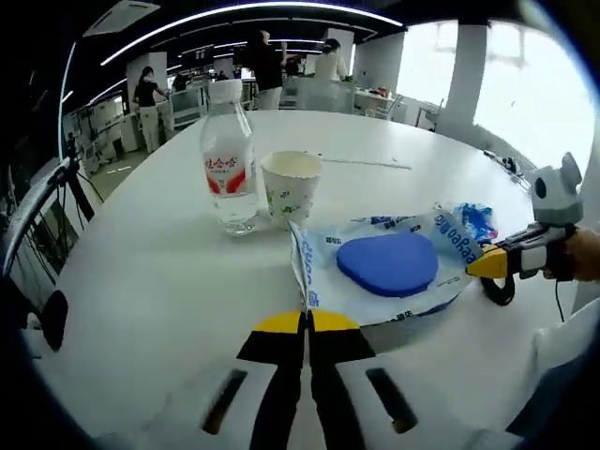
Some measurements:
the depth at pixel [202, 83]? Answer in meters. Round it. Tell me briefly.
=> The z-distance from the camera to pixel [202, 83] is 2.01 m.
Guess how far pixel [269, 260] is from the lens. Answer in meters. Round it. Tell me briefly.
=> From where the picture was taken, pixel [269, 260] is about 0.22 m away.
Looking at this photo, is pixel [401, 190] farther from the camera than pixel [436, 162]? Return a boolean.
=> false
